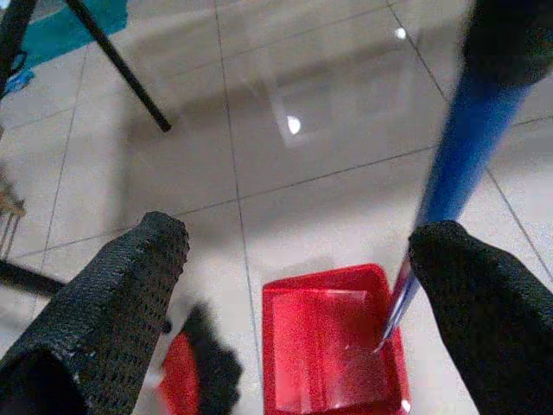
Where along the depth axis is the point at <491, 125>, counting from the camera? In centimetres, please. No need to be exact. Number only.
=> 10
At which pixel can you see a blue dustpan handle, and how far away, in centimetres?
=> <462, 150>, 11 centimeters
